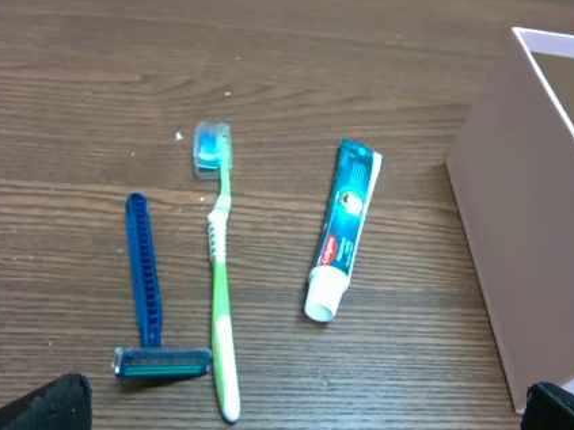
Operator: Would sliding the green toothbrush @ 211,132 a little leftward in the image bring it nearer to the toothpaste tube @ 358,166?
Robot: no
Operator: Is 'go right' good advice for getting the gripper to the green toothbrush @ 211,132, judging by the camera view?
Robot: no
